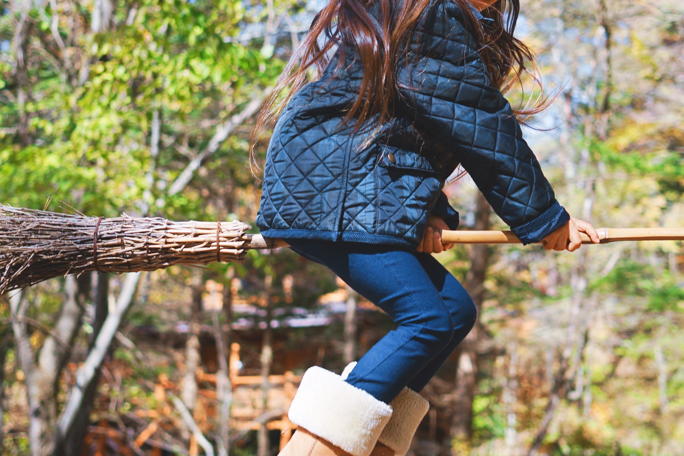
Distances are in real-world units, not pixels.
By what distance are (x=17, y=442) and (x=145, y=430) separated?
158 inches

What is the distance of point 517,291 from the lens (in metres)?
21.6

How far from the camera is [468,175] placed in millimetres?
3893

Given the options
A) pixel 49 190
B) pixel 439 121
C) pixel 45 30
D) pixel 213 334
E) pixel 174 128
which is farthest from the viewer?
pixel 213 334

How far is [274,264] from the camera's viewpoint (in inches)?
735

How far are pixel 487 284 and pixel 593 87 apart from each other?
3.81 m

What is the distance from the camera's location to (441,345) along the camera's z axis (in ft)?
11.4

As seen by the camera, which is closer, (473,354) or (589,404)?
(473,354)

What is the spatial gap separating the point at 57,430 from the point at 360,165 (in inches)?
322

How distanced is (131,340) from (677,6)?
1139cm

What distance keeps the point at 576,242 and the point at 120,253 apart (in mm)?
1399

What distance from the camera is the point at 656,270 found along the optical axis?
25451mm

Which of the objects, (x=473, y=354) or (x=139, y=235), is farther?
(x=473, y=354)

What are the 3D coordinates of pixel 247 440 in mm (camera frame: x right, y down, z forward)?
(-1830, 4104, 24499)

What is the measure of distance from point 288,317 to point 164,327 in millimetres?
2079

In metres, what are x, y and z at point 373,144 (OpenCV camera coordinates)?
(0.09, -0.23, 3.43)

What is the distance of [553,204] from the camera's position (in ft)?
11.4

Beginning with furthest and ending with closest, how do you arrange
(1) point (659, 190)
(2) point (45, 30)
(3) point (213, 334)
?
(1) point (659, 190) > (3) point (213, 334) > (2) point (45, 30)

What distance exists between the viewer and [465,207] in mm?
21006

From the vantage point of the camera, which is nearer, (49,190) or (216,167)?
(49,190)

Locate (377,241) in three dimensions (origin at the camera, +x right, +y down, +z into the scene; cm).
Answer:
(10, 4, 339)

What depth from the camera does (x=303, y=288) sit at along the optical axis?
2119 cm

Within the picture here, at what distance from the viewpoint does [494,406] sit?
26.2m
